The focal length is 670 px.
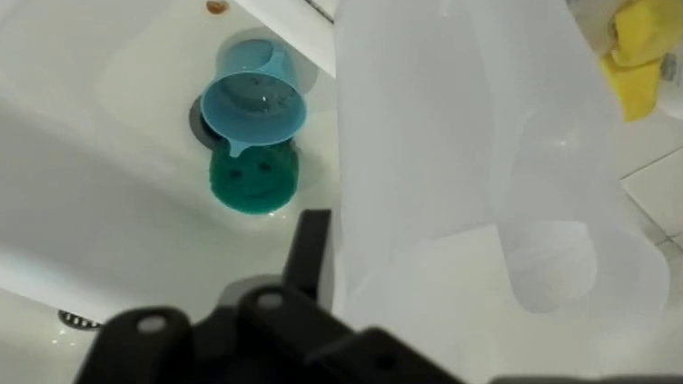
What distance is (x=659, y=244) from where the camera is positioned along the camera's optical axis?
0.593 metres

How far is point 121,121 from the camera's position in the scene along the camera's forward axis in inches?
28.71

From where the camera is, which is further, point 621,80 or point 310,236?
point 621,80

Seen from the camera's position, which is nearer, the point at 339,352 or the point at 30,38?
the point at 339,352

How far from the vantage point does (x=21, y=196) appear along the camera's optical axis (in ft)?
2.190

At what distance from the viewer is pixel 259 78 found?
2.187 feet

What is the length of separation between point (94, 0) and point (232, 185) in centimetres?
25.1

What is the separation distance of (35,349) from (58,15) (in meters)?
0.633

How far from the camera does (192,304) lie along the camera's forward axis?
2.476 ft

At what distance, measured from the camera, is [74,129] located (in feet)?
2.378

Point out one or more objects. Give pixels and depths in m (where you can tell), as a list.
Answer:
- tall translucent whitish plastic jug (420, 126)
- large white rectangular sink (19, 152): 0.686 m

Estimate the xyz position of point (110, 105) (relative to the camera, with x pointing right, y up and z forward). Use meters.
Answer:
(-0.241, 0.091, 0.712)

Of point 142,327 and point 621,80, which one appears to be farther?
point 621,80

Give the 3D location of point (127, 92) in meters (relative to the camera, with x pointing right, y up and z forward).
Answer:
(-0.219, 0.104, 0.699)

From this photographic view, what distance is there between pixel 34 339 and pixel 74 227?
0.455m

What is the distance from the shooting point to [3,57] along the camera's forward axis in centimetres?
65.1

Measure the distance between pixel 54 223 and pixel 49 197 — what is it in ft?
0.095

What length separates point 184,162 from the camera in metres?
0.787
